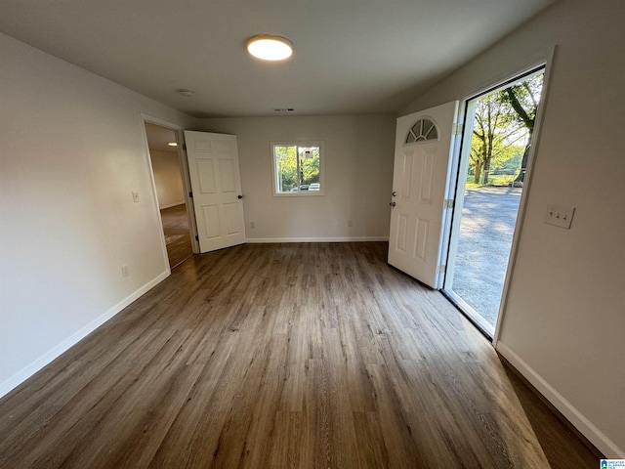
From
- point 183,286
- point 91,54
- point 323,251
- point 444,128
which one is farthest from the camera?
point 323,251

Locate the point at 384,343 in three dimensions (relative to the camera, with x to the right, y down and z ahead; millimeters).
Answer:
(577, 875, 1918)

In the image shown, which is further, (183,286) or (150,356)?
(183,286)

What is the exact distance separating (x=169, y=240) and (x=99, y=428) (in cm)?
405

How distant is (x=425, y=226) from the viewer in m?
2.77

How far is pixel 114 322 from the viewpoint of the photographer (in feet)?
7.36

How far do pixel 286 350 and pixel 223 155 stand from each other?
11.2ft

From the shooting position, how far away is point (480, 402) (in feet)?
4.64

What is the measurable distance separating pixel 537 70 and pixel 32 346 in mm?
3868

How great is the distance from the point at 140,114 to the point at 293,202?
2.53 meters

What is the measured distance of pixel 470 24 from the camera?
1521 millimetres

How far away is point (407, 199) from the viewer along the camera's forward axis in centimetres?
302

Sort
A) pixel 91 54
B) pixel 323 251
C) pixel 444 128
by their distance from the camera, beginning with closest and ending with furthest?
pixel 91 54, pixel 444 128, pixel 323 251

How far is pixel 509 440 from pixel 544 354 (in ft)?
1.88

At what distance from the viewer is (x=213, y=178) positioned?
4.02 m

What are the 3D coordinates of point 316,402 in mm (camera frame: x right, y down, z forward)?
(26, 1009, 1438)

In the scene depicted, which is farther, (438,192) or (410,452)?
(438,192)

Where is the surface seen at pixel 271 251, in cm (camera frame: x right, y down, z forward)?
(-71, 30, 420)

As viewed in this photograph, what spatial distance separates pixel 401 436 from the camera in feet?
4.09

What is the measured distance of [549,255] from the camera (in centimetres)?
142

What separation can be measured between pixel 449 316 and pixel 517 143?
155 inches

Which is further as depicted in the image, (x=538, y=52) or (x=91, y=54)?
(x=91, y=54)

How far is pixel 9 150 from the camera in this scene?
156 cm
